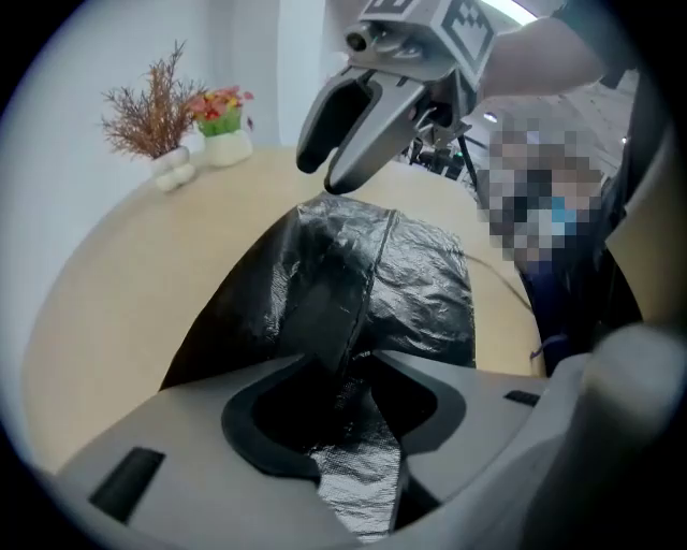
Input: Can you tell how far point (225, 248) is from the camera? Use metres.
Output: 0.151 metres, roughly.
Input: Please identify which of point (239, 187) and the bag at (419, 278) is nearest the camera.
Output: The bag at (419, 278) is the nearer one.
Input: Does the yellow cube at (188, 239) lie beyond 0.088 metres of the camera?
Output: This image doesn't seem to have a yellow cube in it.
Input: What's the as-the-crow-flies distance from point (438, 317) to point (398, 204)? Use metres.
Output: I get 0.179 metres.
